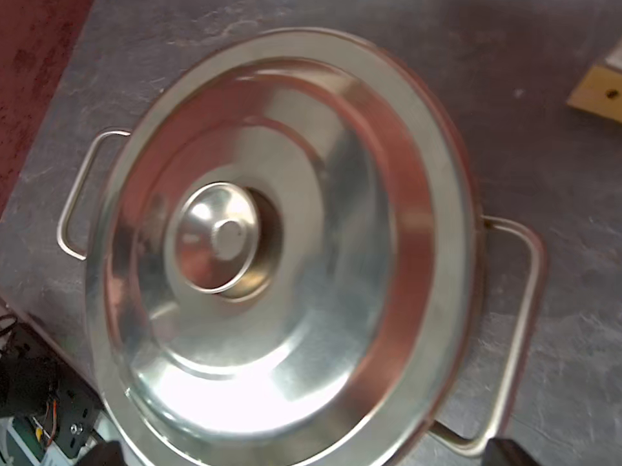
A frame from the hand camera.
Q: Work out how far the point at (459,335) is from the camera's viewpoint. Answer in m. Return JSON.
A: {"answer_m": 0.199}
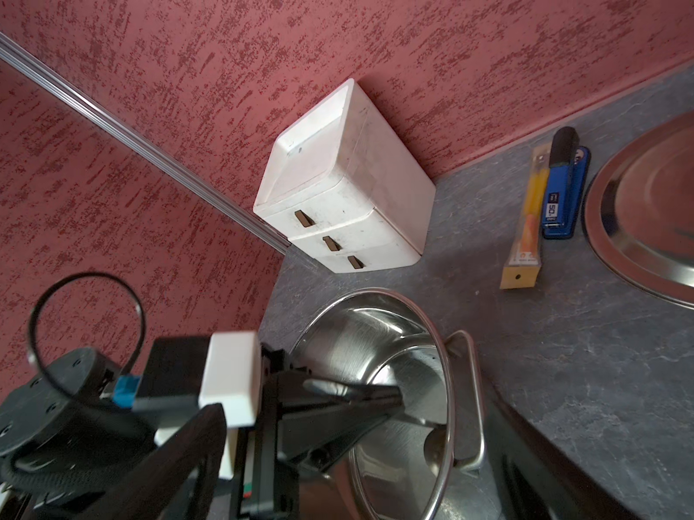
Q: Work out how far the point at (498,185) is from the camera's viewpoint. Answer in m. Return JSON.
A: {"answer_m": 0.529}
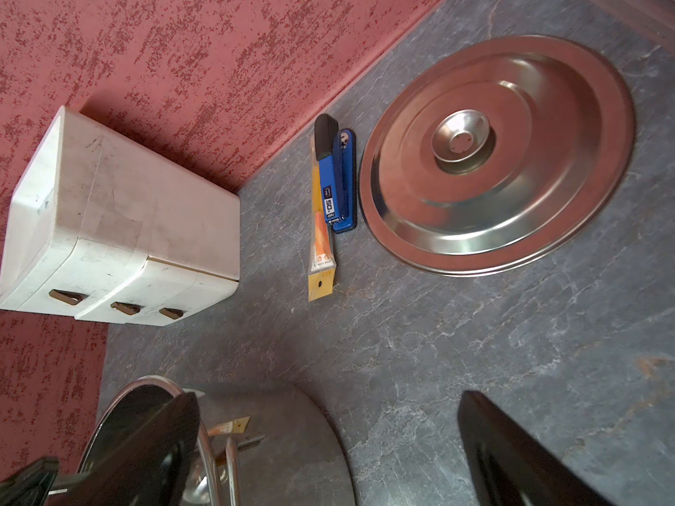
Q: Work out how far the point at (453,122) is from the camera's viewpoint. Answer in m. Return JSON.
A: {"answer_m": 0.311}
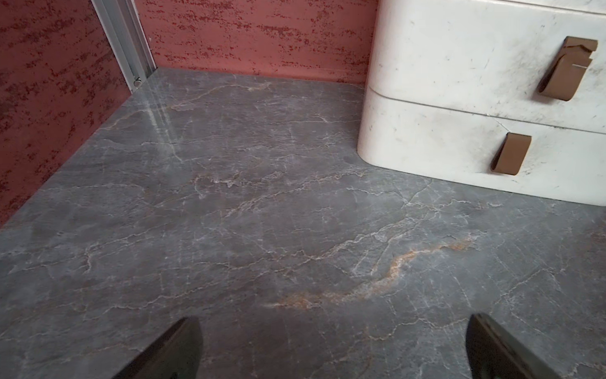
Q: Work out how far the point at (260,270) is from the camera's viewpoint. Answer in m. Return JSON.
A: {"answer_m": 0.212}
